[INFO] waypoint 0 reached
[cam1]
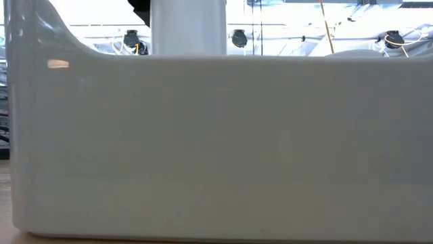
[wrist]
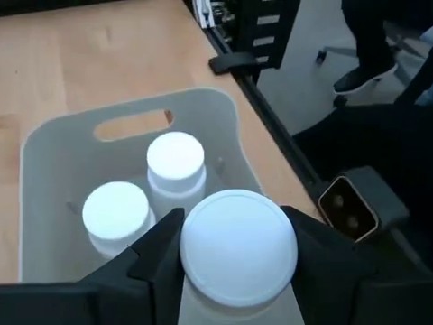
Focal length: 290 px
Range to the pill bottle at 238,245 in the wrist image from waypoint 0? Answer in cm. About 8.3 cm.
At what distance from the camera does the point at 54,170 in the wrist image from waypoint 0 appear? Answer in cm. About 18.9 cm.
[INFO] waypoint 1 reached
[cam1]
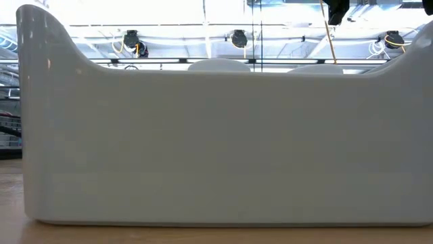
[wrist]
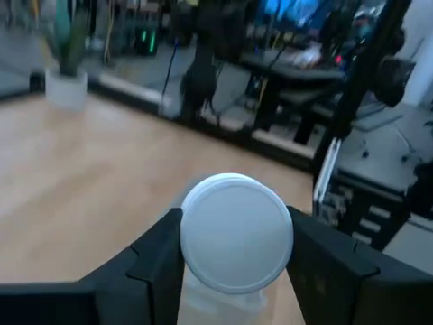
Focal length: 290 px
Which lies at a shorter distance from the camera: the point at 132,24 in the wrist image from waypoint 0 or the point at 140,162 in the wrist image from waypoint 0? The point at 140,162 in the wrist image from waypoint 0.
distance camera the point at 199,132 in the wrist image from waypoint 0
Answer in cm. About 22.0 cm.
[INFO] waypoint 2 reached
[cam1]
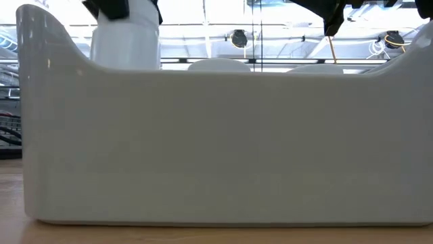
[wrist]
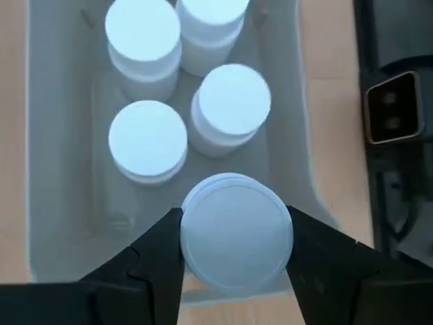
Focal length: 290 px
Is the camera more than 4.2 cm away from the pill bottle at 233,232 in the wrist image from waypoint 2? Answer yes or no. Yes.
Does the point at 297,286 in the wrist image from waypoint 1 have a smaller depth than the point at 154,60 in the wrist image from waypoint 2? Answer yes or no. Yes.
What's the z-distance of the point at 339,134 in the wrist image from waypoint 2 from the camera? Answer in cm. About 23.4 cm.
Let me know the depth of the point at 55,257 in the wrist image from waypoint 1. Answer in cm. About 33.9 cm.
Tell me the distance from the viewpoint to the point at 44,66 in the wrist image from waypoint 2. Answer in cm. About 20.0 cm.
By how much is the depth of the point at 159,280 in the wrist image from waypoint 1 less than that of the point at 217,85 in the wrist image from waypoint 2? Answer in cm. 7.9 cm.
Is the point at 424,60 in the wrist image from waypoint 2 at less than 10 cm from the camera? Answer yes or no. No.
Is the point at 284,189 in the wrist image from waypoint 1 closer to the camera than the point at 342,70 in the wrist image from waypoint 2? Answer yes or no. No.
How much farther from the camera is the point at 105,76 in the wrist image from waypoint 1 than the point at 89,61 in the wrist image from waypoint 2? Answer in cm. 68.7 cm.
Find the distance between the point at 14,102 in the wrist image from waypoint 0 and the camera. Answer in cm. About 29.7 cm.
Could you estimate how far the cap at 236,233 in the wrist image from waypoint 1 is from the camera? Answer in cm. About 9.3 cm.
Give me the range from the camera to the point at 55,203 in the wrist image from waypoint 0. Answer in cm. About 18.8 cm.
